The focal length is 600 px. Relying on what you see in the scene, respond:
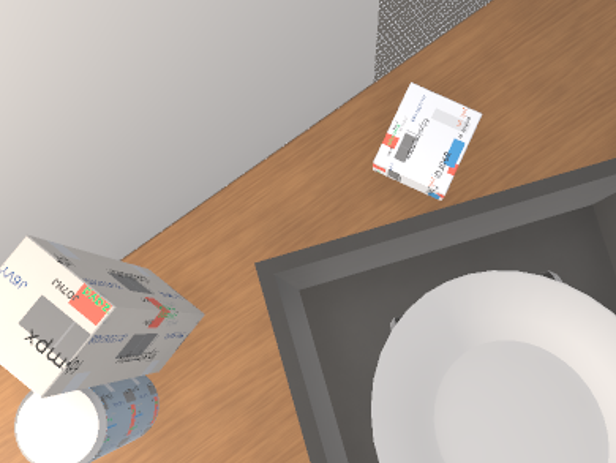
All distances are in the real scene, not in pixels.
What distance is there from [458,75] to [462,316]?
260mm

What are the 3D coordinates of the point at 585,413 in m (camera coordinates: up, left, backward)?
(-0.126, -0.193, -0.398)

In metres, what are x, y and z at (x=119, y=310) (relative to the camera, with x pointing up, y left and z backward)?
(-0.047, 0.110, -0.359)

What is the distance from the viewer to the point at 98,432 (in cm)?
42.3

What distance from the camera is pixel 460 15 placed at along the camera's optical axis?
5.058 feet

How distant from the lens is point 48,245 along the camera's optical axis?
0.373 metres

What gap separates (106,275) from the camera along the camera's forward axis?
0.410 meters

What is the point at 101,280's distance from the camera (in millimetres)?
388

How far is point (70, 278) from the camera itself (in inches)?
13.97

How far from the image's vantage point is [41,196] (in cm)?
102.2

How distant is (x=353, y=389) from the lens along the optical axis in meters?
0.529

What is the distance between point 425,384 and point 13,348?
25.2 centimetres

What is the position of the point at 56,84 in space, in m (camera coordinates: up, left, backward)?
(0.184, 0.317, -0.805)

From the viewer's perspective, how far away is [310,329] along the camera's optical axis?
0.540 metres
